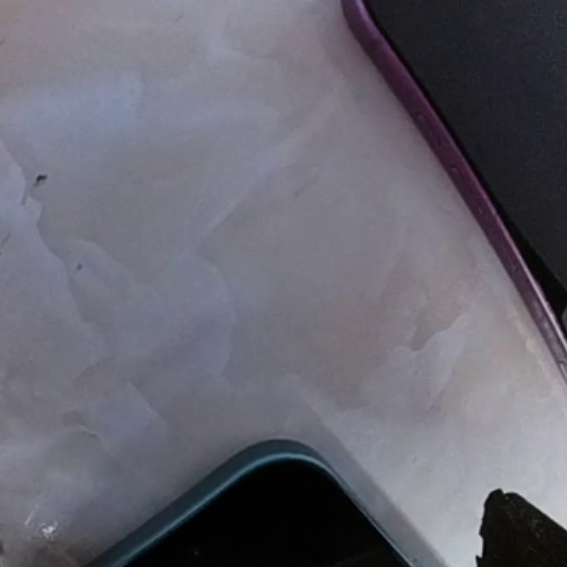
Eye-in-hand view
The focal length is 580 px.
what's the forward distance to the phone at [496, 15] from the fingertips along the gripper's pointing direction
5 cm.
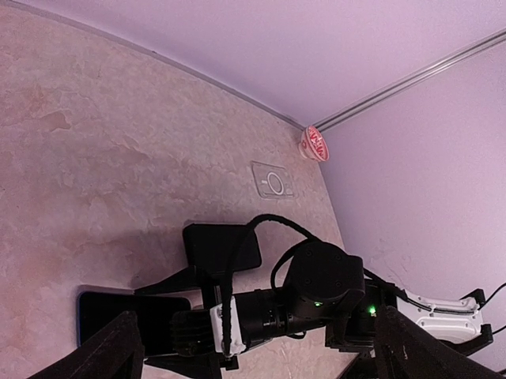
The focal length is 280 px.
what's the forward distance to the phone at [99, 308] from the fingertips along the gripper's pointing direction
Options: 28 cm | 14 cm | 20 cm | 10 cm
10 cm
